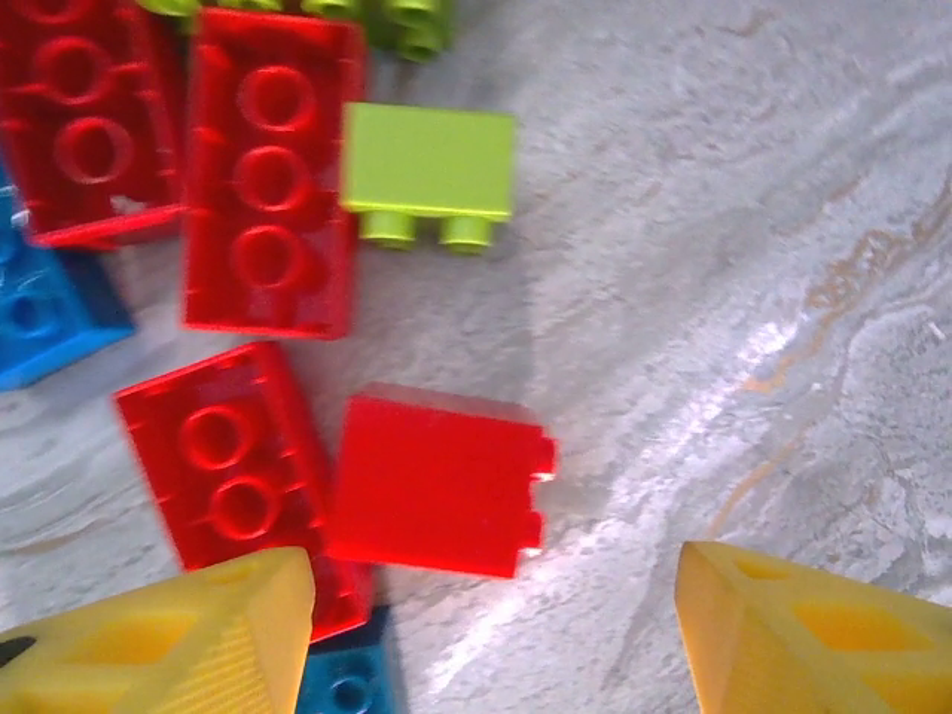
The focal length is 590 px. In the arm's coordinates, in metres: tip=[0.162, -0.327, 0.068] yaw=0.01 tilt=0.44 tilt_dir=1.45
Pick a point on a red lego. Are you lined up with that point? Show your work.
Red lego: at (438, 472)
Spot straight below the gripper: (485, 538)
Error right in the picture ≈ -0.009 m
Error up in the picture ≈ 0.012 m
Picture right, in the arm's axes = (cos(yaw), sin(yaw)) = (cos(0.01), sin(0.01)) = (1.000, 0.010)
Picture up, in the arm's axes = (-sin(yaw), cos(yaw)) = (-0.010, 1.000)
Move = error right · picture right + error up · picture up = -0.009 · (1.000, 0.010) + 0.012 · (-0.010, 1.000) = (-0.009, 0.012) m
New position = tip + move = (0.162, -0.327) + (-0.009, 0.012) = (0.153, -0.315) m
Length of the move = √((-0.009)² + 0.012²) = 0.015 m
Lined up (within 0.02 m)? 0.015 < 0.02, so yes
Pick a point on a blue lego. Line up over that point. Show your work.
Blue lego: at (351, 670)
Spot straight below the gripper: (485, 538)
Error right in the picture ≈ -0.028 m
Error up in the picture ≈ -0.035 m
Picture right, in the arm's axes = (cos(yaw), sin(yaw)) = (cos(0.01), sin(0.01)) = (1.000, 0.010)
Picture up, in the arm's axes = (-sin(yaw), cos(yaw)) = (-0.010, 1.000)
Move = error right · picture right + error up · picture up = -0.028 · (1.000, 0.010) + (-0.035) · (-0.010, 1.000) = (-0.028, -0.035) m
New position = tip + move = (0.162, -0.327) + (-0.028, -0.035) = (0.134, -0.362) m
Length of the move = √((-0.028)² + (-0.035)²) = 0.045 m
Lined up already (within 0.02 m)? 0.045 ≥ 0.02, so no
